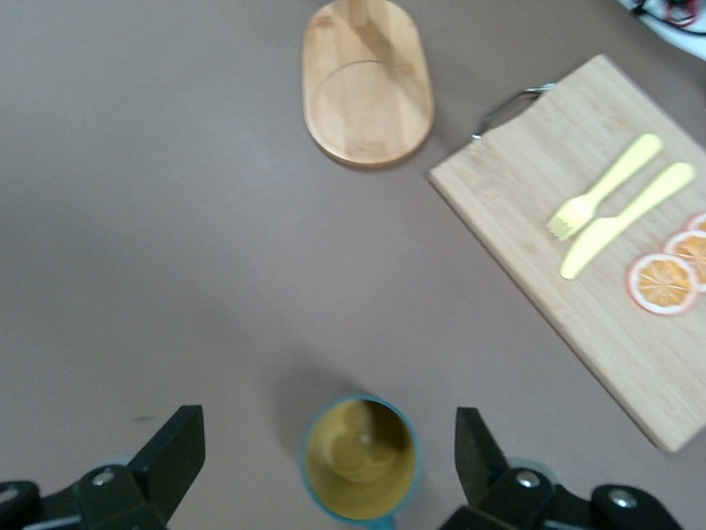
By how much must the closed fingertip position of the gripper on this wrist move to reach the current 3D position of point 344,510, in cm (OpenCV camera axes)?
(0.2, 10.0, 12.2)

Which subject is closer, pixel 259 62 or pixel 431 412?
pixel 431 412

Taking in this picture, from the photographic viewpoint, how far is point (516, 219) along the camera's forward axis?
414 millimetres

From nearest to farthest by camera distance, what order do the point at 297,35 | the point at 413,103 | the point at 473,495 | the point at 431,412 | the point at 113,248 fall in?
the point at 473,495
the point at 431,412
the point at 113,248
the point at 413,103
the point at 297,35

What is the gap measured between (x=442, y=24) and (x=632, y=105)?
0.742 feet

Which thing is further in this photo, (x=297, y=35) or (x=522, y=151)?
(x=297, y=35)

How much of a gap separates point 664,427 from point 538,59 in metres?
0.397

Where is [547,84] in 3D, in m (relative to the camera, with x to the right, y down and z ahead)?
(0.212, -0.205, 0.470)

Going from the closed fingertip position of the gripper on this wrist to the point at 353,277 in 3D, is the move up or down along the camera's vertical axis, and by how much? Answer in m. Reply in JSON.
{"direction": "up", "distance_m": 0.054}

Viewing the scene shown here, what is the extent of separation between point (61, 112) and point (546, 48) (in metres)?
0.553

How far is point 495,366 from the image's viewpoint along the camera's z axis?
39.4cm

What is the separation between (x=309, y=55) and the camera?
47.6 cm

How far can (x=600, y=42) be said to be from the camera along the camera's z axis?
484 mm

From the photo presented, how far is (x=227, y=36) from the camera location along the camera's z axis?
496 mm

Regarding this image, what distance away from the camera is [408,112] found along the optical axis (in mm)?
457

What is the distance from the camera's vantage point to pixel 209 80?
1.578ft

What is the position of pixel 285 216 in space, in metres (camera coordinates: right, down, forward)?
(-0.073, -0.054, 0.436)

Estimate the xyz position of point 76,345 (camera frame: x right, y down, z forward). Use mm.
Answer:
(-268, 72, 405)

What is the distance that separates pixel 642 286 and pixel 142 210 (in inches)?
19.42

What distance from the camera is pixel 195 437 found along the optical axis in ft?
0.473

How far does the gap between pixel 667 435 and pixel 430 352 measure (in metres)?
0.213

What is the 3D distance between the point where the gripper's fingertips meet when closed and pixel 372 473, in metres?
0.214

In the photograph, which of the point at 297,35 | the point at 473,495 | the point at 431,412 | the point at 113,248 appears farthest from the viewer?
the point at 297,35

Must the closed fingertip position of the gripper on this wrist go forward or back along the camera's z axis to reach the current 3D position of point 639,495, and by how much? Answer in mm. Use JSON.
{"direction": "back", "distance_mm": 69}

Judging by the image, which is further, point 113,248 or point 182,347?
point 113,248

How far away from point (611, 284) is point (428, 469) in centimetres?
23.8

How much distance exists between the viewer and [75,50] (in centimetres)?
49.5
